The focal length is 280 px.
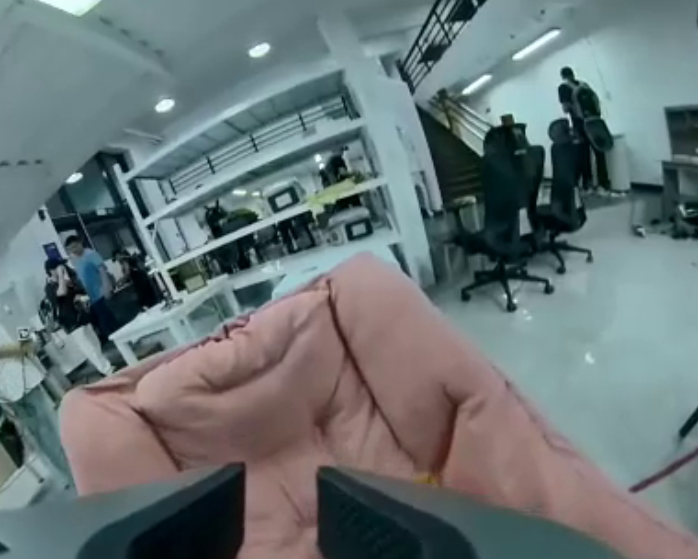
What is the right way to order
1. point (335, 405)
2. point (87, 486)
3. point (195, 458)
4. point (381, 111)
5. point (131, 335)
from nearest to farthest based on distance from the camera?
point (87, 486) → point (195, 458) → point (335, 405) → point (131, 335) → point (381, 111)

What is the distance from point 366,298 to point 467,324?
155.2cm

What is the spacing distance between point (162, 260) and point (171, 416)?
2.166 metres

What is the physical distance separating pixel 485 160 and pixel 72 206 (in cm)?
583.6

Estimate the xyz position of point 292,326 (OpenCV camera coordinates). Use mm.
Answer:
(-90, 75, 442)

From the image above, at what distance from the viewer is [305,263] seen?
6.162 feet

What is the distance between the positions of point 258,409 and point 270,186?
1.978 meters

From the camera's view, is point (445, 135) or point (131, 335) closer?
point (131, 335)

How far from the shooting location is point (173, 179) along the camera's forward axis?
2277mm

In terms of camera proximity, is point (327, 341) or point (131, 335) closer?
point (327, 341)

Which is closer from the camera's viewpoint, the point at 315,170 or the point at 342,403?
the point at 342,403

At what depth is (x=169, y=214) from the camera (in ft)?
6.624

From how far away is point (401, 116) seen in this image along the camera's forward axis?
3.629 m

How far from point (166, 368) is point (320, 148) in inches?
83.74

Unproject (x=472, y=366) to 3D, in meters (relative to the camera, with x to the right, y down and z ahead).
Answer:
(0.190, 0.123, 0.402)

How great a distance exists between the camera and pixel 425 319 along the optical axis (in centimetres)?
45.4

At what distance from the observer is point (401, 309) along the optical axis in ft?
1.532

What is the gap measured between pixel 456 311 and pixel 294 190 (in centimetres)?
146.5

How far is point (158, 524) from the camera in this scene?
42 mm

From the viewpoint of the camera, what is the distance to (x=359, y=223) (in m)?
2.204

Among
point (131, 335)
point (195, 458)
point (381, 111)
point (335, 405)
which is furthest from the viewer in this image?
point (381, 111)

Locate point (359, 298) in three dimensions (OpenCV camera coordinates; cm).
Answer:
(1.8, 3.3, 49.3)

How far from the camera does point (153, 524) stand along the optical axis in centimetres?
4.0
